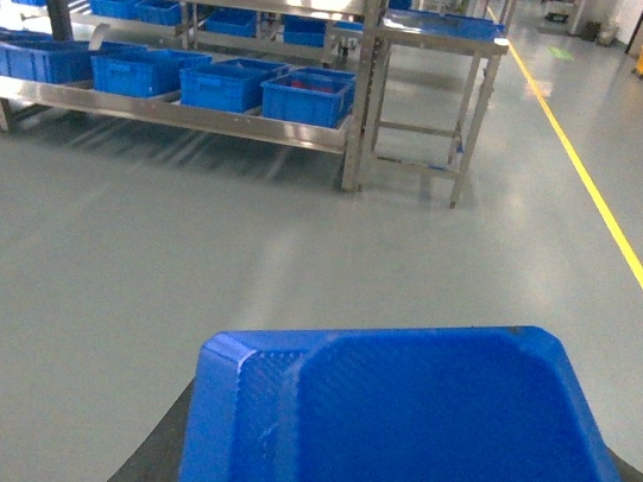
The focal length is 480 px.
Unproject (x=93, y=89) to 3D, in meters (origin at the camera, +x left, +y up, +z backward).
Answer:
(1.098, 0.730, -2.289)

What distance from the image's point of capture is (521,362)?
65 mm

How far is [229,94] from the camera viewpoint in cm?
217.7

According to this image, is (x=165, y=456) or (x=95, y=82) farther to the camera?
(x=95, y=82)

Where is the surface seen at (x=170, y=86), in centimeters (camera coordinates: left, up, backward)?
(75.4, 77.5, -238.7)

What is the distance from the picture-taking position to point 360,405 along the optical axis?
64 mm

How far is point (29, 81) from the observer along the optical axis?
7.382 ft

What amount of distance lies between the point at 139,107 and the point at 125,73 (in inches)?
7.21

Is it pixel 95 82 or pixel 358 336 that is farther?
pixel 95 82

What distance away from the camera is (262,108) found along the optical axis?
229.8cm

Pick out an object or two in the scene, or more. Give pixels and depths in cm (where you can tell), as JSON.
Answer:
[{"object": "steel desk", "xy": [440, 33]}, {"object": "grey floor", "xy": [101, 259]}, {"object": "bottom shelf", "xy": [161, 111], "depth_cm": 220.5}]

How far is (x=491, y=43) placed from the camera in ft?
6.38

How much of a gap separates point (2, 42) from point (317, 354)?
9.447ft

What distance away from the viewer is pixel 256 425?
0.06 meters

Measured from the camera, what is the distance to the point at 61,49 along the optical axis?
2399 millimetres
